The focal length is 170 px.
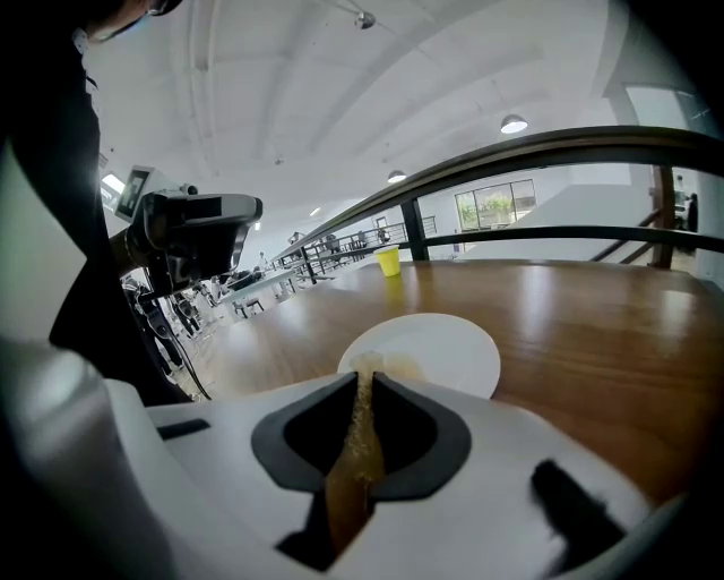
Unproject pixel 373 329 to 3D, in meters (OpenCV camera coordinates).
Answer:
(0.010, 0.054, 0.212)

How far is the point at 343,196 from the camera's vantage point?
4500 mm

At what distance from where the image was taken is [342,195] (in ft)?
14.65

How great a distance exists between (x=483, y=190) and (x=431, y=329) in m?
6.79

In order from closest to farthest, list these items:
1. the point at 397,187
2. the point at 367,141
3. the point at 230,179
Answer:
the point at 397,187 < the point at 230,179 < the point at 367,141

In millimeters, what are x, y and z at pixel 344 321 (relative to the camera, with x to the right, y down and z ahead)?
(-37, 59, 286)

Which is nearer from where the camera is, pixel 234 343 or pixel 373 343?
pixel 373 343

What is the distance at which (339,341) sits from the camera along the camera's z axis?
22.9 centimetres

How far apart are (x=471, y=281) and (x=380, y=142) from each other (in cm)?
486.8

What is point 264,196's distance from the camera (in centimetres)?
355.8

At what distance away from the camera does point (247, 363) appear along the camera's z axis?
0.23 meters

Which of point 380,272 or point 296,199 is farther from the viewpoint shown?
point 296,199

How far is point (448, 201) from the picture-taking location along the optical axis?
5.45 meters

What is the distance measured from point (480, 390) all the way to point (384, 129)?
15.947ft

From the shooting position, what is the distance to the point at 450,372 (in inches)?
4.90

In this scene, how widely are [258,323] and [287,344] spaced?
0.22 m

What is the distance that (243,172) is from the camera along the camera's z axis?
2875mm

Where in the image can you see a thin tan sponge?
(360, 436)
